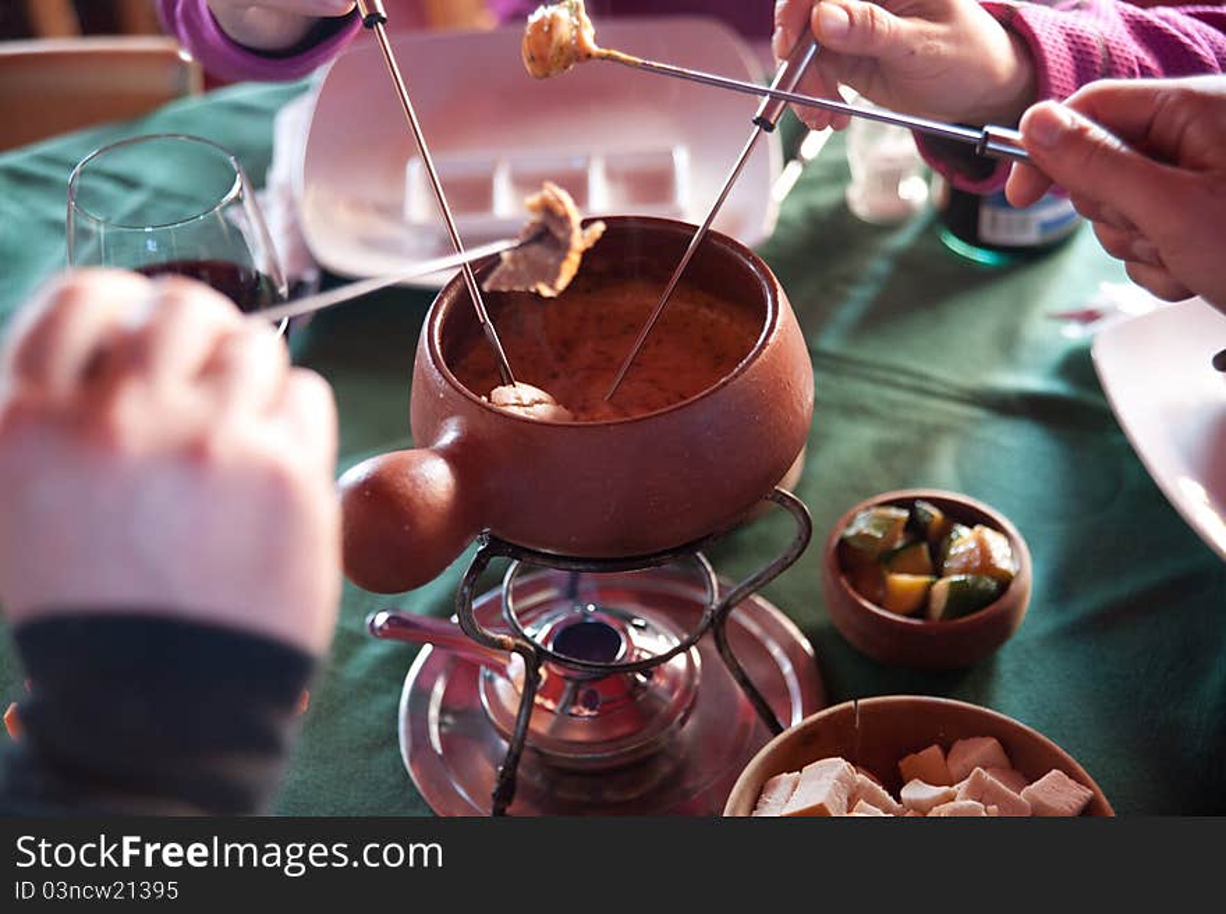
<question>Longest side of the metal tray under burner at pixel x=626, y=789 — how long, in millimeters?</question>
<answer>229 millimeters</answer>
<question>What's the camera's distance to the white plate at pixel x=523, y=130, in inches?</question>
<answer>57.1 inches</answer>
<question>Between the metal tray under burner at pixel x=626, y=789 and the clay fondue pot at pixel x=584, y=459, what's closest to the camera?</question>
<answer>the clay fondue pot</answer>
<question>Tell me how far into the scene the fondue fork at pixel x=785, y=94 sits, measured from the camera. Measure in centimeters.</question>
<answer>90.4 centimeters</answer>
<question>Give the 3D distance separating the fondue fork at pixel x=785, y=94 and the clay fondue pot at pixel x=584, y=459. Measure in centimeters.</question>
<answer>19.4 centimeters</answer>
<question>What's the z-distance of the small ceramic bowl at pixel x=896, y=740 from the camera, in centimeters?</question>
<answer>95.3 centimeters</answer>
